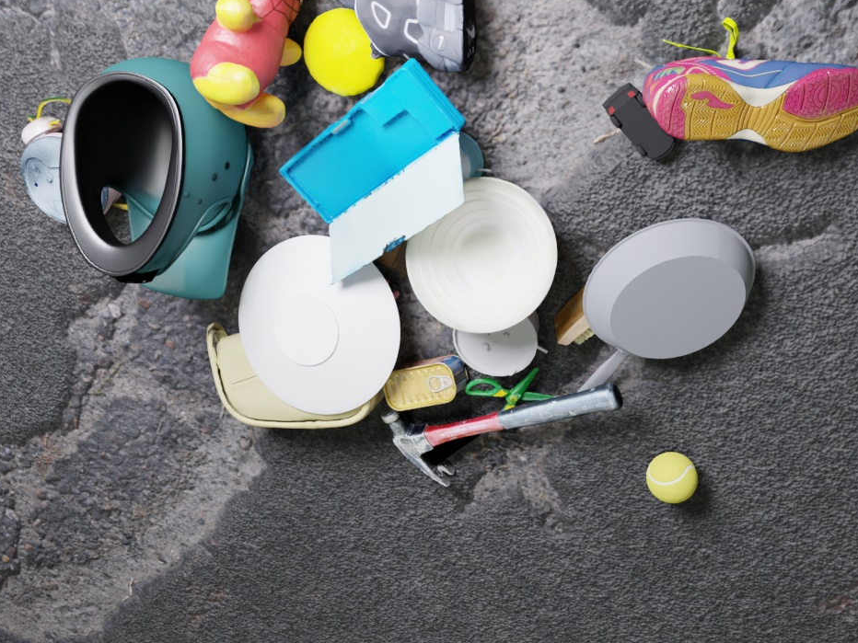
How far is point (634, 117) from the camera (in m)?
0.898
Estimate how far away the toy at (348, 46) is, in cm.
94.4
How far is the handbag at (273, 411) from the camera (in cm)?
113.8
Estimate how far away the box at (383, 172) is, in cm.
95.8
